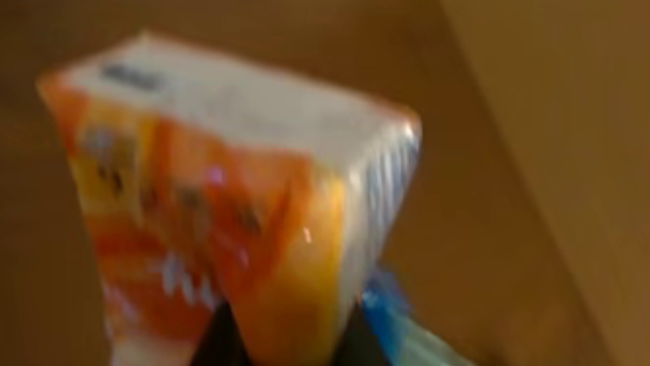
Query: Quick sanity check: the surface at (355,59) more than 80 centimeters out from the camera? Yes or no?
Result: no
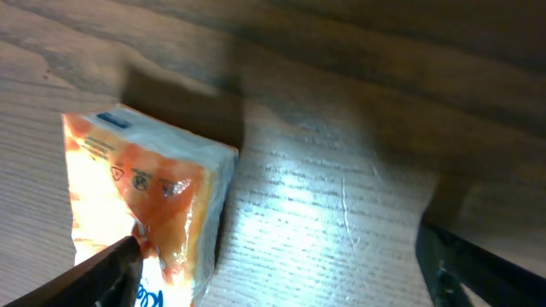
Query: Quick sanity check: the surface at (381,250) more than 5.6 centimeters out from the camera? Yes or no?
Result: yes
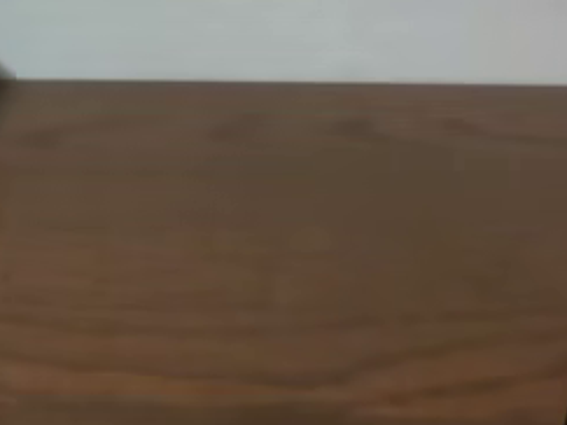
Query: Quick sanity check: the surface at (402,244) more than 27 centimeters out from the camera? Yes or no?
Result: yes
